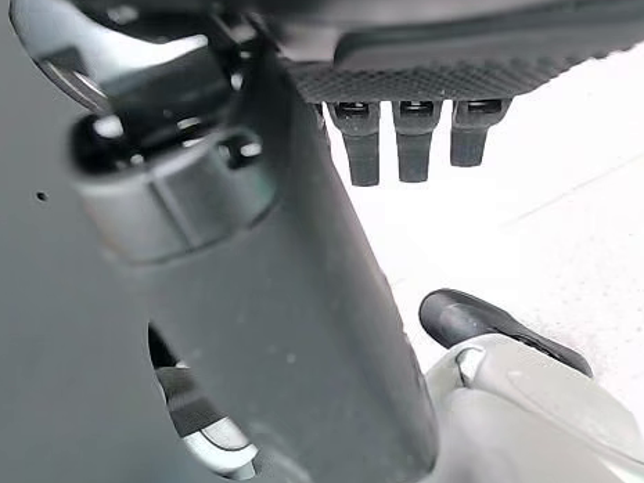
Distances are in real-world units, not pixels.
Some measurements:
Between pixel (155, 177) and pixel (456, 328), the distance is 0.406 metres.
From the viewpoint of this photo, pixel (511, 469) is 0.113 metres away.
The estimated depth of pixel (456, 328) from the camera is 0.415 metres.
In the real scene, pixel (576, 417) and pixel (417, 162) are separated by 0.115 metres, point to point.
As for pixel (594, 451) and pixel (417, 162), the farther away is pixel (417, 162).
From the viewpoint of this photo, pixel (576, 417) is 0.152 metres away.
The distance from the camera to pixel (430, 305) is 0.459 metres.
